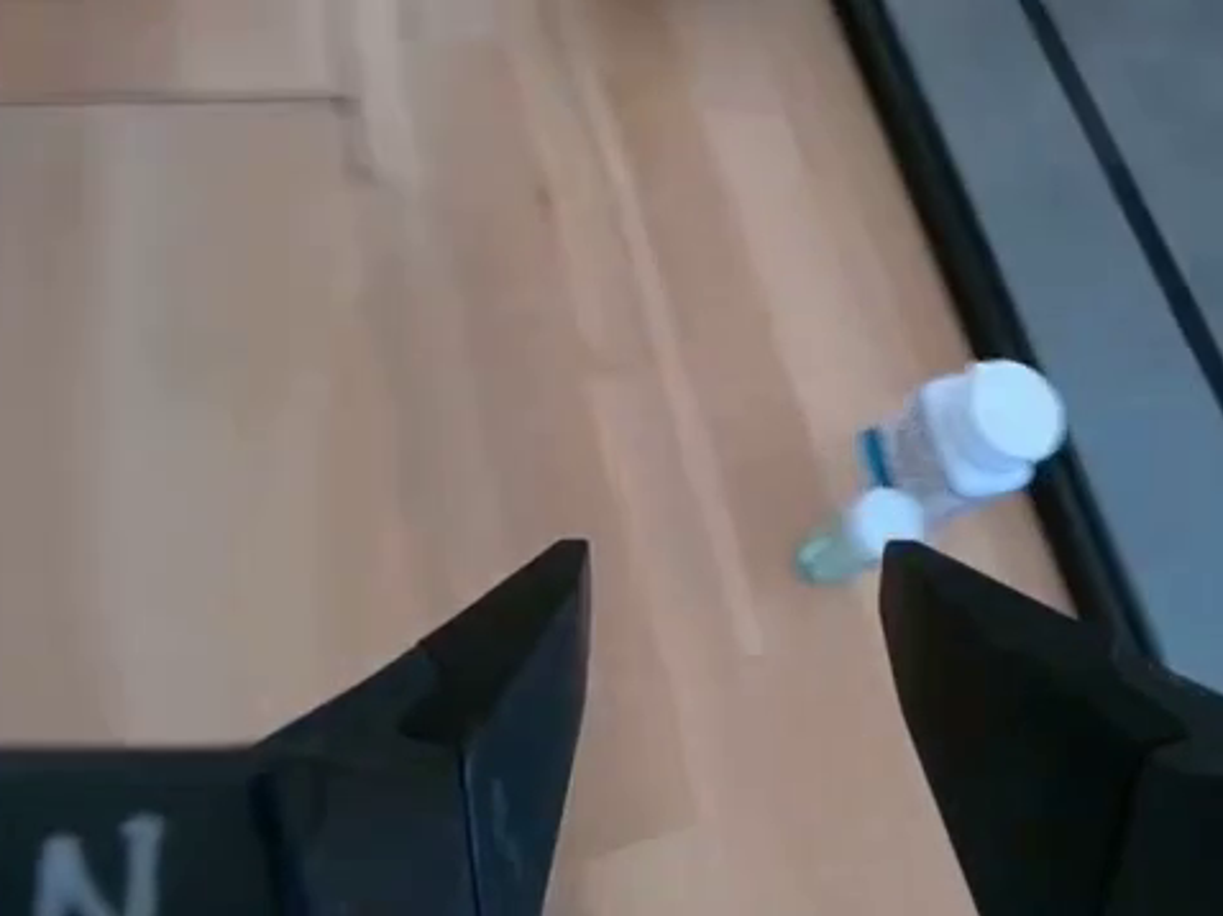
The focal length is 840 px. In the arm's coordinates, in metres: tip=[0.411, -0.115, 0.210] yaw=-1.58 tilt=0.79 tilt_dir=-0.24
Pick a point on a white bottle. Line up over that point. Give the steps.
White bottle: pixel (981, 428)
Going straight down, the gripper lands at: (547, 737)
Gap right in the picture ≈ 0.140 m
Gap up in the picture ≈ 0.100 m
Picture right, in the arm's axes = (cos(yaw), sin(yaw)) = (cos(-1.58), sin(-1.58)) = (-0.009, -1.000)
Picture up, in the arm's axes = (-sin(yaw), cos(yaw)) = (1.000, -0.009)
Move = gap right · picture right + gap up · picture up = 0.140 · (-0.009, -1.000) + 0.100 · (1.000, -0.009) = (0.099, -0.141) m
Goal = tip + move = (0.411, -0.115) + (0.099, -0.141) = (0.510, -0.256) m
Distance to move = √(0.099² + (-0.141)²) = 0.172 m
Lined up to begin with (within 0.02 m)? 0.172 ≥ 0.02, so no
